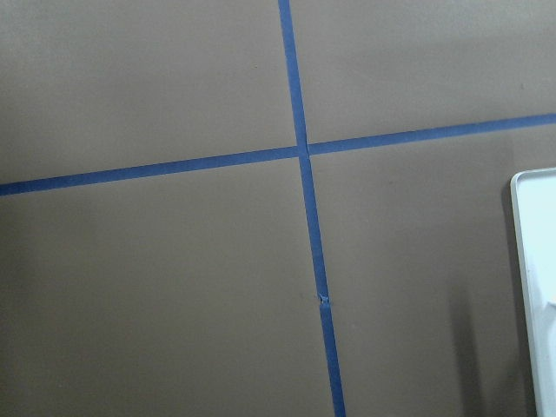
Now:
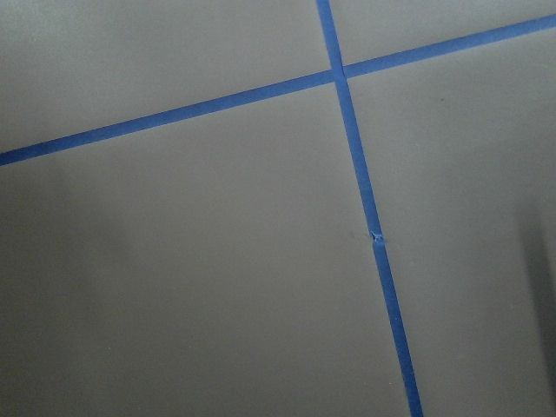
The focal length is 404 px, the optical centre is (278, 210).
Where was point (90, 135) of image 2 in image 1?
[68, 179]
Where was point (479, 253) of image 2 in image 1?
[414, 322]
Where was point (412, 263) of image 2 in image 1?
[353, 326]
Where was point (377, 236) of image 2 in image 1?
[324, 299]
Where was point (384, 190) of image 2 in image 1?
[334, 257]
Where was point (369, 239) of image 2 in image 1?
[317, 300]
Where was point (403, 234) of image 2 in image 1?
[348, 298]
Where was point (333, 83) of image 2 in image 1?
[297, 158]
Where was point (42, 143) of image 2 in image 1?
[20, 182]
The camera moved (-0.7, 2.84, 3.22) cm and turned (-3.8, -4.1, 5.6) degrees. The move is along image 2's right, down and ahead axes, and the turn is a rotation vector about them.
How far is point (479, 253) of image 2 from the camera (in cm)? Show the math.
In image 1: (414, 322)
Lens distortion: small
Corrected for the turn = (414, 322) rotated by (3.8, 4.1, -5.6) degrees = (454, 281)
Parallax in y = 281 - 253 = 28 px
Pixels from centre = 281 - 210 = 71 px
Depth = (focal length * move down - pixels from centre * move ahead) / parallax = (404 * 2.84 - 71 * 3.22) / 28 = (1147.36 - 228.62) / 28 = 918.74 / 28 = 32.8 cm
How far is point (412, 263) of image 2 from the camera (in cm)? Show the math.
In image 1: (353, 326)
Lens distortion: small
Corrected for the turn = (353, 326) rotated by (3.8, 4.1, -5.6) degrees = (392, 290)
Parallax in y = 290 - 263 = 27 px
Pixels from centre = 290 - 210 = 80 px
Depth = (focal length * move down - pixels from centre * move ahead) / parallax = (404 * 2.84 - 80 * 3.22) / 27 = (1147.36 - 257.6) / 27 = 889.76 / 27 = 33.0 cm
